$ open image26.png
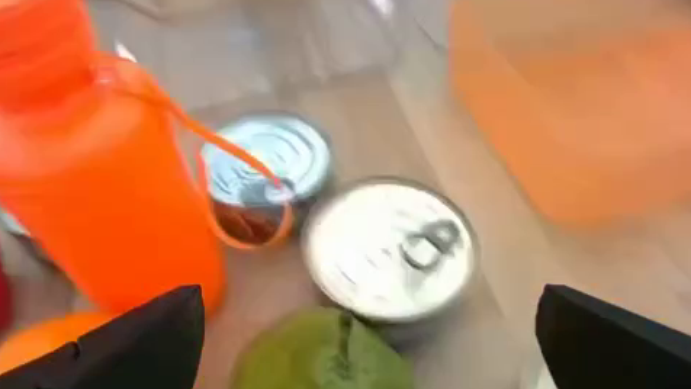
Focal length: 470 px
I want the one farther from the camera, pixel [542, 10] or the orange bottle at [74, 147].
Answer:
pixel [542, 10]
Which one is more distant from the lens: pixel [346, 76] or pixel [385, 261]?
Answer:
pixel [346, 76]
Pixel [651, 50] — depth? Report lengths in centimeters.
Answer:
40.5 cm
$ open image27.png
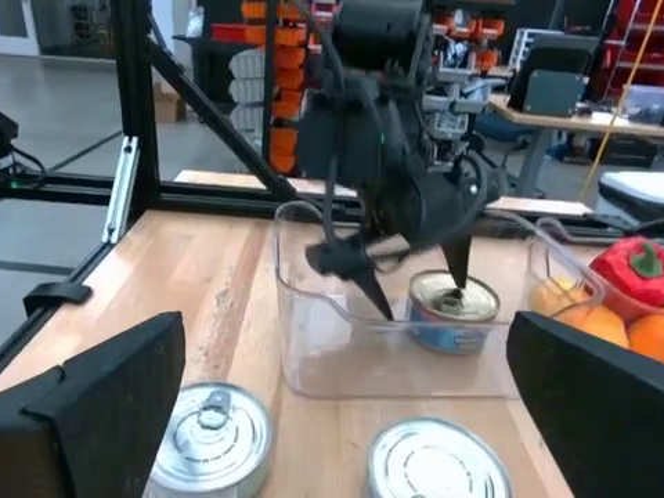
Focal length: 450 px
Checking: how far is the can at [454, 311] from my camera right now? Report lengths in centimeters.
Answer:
41.7 cm
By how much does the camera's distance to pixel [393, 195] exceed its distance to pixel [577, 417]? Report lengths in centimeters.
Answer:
26.4 cm
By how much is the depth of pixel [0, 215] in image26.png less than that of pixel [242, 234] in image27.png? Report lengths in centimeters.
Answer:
30.5 cm
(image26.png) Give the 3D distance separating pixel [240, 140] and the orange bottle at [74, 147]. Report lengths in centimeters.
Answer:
15.2 cm
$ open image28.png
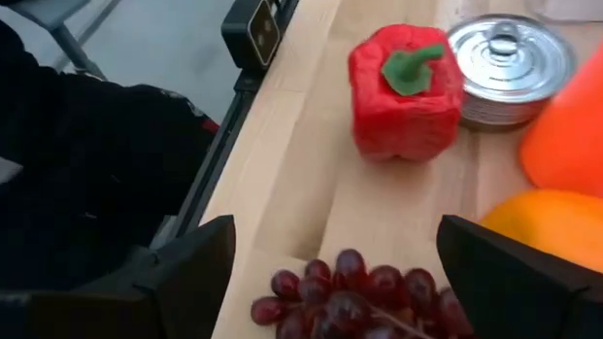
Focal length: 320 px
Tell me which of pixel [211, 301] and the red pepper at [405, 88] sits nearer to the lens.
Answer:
pixel [211, 301]
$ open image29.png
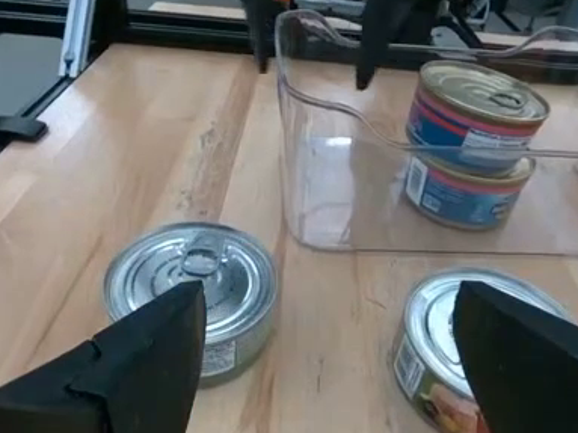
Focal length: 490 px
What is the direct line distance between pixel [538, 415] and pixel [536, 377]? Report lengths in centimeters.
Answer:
0.6 cm
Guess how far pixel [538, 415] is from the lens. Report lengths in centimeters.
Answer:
7.7 cm
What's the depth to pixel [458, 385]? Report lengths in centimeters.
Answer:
22.2 cm
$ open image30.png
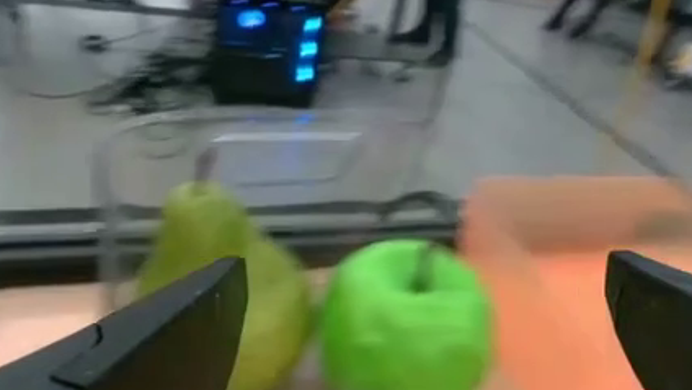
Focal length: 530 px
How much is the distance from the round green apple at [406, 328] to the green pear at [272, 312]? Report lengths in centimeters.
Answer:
5.4 cm
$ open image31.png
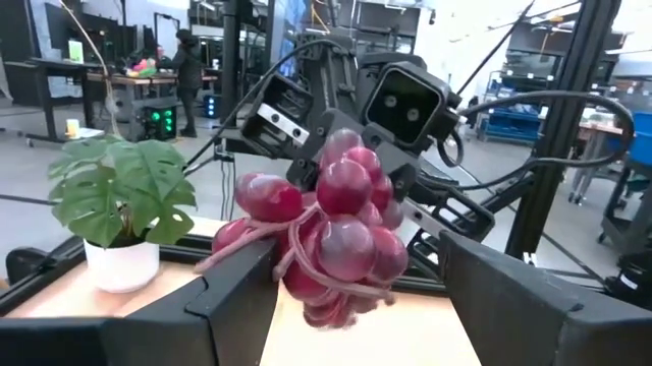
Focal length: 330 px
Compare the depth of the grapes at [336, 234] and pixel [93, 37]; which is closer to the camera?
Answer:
the grapes at [336, 234]
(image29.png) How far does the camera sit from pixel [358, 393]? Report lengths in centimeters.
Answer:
25.7 cm
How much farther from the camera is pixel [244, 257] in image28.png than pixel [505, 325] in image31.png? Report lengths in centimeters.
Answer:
10.8 cm
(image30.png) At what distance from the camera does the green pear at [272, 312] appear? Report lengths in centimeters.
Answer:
21.6 cm
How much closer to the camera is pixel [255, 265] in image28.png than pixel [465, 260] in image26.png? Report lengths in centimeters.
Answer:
4.8 cm
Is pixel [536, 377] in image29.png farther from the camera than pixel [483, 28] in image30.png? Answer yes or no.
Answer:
no
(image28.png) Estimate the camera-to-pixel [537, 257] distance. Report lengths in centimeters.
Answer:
7.1 cm
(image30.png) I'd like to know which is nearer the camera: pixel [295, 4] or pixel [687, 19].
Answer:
pixel [295, 4]
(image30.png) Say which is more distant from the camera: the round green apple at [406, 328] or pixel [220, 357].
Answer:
the round green apple at [406, 328]
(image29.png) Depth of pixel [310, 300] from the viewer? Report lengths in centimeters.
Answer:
31.2 cm
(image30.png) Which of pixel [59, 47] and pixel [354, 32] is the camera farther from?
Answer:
pixel [354, 32]
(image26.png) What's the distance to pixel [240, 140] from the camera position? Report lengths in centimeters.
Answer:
30.0 cm
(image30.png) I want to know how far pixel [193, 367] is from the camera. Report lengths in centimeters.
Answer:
8.5 cm
